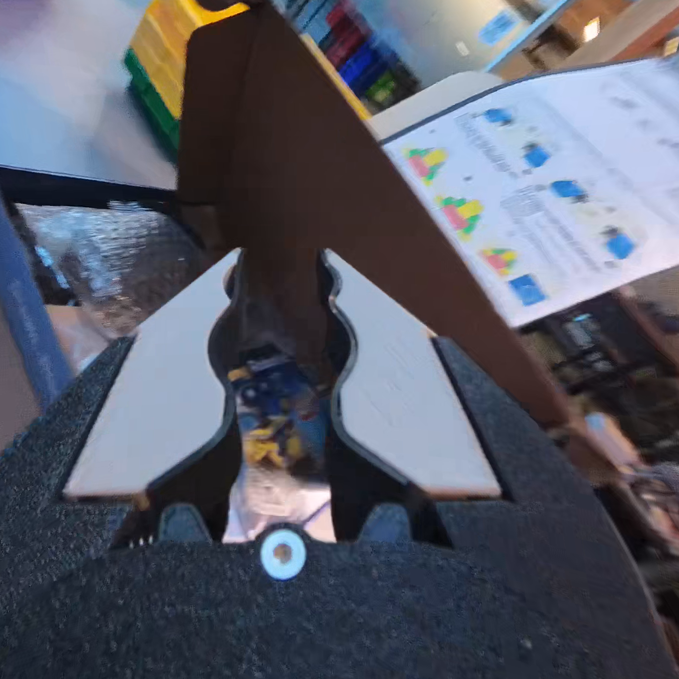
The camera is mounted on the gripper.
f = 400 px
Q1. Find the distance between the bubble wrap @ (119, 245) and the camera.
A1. 0.279m.

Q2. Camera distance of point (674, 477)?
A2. 1.582m.

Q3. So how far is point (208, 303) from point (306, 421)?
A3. 0.244m.

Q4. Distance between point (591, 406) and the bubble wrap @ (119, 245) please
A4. 2.988m.

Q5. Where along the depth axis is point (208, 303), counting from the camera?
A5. 0.101m.

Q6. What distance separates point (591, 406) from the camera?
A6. 2.726m.

